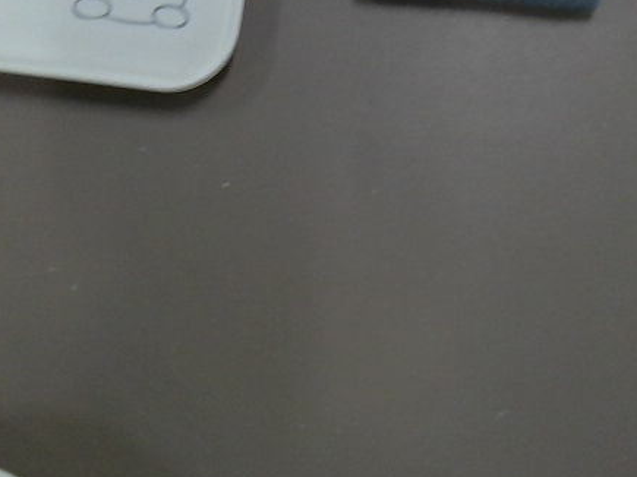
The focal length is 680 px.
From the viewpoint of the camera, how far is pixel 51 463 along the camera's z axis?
0.337m

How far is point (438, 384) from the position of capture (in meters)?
0.330

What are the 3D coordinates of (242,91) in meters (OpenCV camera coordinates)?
(-0.039, -0.076, 0.348)

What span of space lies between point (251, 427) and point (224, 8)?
8.38 inches

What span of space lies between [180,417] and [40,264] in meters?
0.105

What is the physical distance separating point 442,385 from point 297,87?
16.6cm

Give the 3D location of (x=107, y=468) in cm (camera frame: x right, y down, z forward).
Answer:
(-10.2, 11.1, 33.5)

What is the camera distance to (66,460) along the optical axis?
336mm

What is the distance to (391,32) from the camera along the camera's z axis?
0.346 metres

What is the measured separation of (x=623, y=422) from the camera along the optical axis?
0.323 meters

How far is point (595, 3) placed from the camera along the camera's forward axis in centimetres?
33.6

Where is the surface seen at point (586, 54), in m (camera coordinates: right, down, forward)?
(0.137, -0.094, 0.339)

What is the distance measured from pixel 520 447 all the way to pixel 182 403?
0.164m

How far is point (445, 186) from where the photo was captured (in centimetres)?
33.8

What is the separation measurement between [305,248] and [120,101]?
0.122m

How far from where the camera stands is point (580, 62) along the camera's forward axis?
33.8 cm

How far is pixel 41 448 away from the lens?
13.29 inches

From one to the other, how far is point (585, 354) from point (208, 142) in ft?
0.702
